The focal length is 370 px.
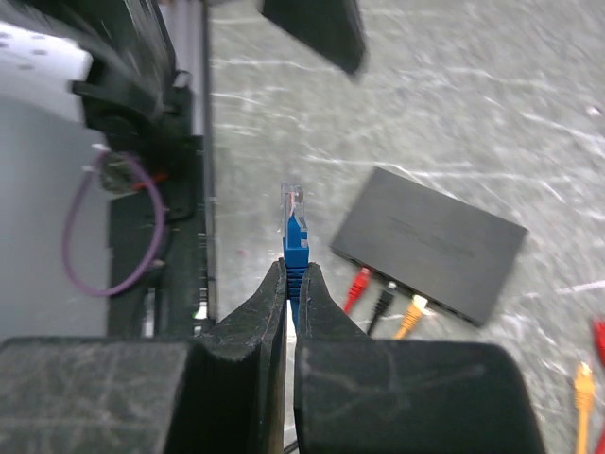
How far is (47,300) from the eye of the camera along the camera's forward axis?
441 mm

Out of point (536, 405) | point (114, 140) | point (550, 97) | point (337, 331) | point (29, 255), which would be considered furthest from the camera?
point (29, 255)

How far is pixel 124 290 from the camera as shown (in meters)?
0.422

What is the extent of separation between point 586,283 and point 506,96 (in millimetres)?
219

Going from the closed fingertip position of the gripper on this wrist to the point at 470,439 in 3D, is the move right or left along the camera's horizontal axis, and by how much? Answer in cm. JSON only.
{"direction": "right", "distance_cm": 1.8}

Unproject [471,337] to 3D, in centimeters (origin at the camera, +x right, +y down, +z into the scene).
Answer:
(14.9, 10.3, 34.0)

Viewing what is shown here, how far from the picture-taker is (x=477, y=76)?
1.432 ft

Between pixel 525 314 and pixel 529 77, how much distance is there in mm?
272

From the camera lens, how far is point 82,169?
0.503 m

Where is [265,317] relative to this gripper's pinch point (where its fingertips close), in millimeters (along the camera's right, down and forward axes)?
(-5, 4, -60)

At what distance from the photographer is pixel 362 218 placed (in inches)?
14.76

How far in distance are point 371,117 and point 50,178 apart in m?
0.441

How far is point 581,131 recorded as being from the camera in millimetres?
388

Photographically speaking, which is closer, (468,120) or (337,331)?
(337,331)

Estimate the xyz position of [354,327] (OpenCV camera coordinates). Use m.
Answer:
(0.010, 0.023, 0.082)

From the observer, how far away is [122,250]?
17.38 inches

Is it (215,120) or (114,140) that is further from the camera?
(215,120)

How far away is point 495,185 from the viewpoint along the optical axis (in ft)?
1.265

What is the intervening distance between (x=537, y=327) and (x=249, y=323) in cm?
33.7

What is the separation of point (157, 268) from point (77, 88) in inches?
7.81

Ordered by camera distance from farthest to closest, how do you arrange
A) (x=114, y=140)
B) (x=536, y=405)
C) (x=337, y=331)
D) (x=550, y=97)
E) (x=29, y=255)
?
(x=29, y=255) > (x=550, y=97) > (x=114, y=140) > (x=536, y=405) > (x=337, y=331)

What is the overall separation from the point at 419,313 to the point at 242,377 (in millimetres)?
320

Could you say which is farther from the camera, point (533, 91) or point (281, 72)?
point (281, 72)

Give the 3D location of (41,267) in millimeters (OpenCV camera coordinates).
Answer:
(-335, 53, 460)

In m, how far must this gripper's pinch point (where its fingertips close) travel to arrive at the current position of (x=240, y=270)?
0.271

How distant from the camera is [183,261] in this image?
0.424 m

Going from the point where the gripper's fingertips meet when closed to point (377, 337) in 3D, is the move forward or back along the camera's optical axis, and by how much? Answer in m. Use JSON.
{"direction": "forward", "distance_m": 0.207}
